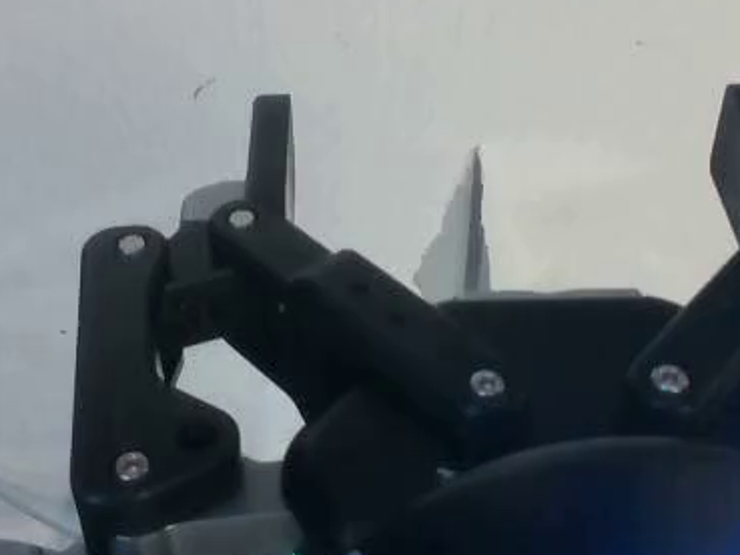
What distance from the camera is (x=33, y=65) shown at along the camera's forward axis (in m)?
0.630

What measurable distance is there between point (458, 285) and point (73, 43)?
0.276m

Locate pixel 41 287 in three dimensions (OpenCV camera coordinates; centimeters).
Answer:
(-20.3, 0.6, 75.1)

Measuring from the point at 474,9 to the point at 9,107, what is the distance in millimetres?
251

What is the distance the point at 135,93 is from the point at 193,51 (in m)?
0.042

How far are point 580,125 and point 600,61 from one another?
0.139ft

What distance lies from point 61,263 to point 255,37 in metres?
0.207

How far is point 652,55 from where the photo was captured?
635 millimetres

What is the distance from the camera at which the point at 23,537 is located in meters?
0.967

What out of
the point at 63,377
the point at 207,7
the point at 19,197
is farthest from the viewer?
the point at 63,377

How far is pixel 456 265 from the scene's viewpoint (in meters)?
0.743

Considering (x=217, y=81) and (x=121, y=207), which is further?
(x=121, y=207)

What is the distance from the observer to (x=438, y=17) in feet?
2.016

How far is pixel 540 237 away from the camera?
723 mm

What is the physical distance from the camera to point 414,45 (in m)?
0.626

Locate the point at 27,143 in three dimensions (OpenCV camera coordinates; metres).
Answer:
(-0.188, -0.074, 0.668)

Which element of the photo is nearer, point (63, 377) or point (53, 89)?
point (53, 89)

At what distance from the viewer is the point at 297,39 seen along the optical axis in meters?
0.622

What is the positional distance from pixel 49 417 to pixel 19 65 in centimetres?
30.5

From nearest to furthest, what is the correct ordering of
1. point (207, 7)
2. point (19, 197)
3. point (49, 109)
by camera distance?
point (207, 7), point (49, 109), point (19, 197)

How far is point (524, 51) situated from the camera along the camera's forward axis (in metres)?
0.631

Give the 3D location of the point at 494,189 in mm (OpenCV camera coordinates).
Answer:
(71, -50, 694)

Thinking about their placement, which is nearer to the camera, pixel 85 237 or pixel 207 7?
pixel 207 7
